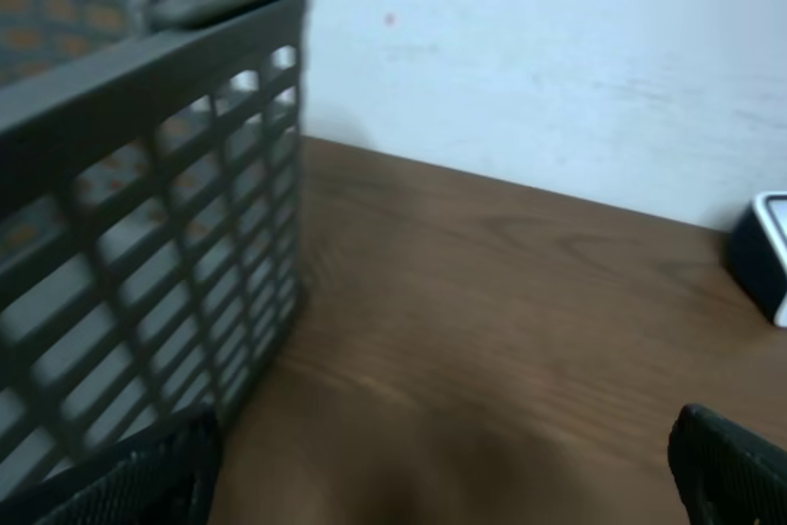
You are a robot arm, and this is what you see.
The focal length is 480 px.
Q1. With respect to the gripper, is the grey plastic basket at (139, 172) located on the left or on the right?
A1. Left

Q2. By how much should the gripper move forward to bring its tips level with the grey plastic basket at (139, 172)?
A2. 9.1 centimeters

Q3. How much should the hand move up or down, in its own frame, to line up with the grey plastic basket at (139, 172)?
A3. Up by 2.8 centimeters

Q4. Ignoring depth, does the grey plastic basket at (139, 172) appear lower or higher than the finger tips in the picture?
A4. Higher

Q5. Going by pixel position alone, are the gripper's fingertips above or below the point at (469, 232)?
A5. Below

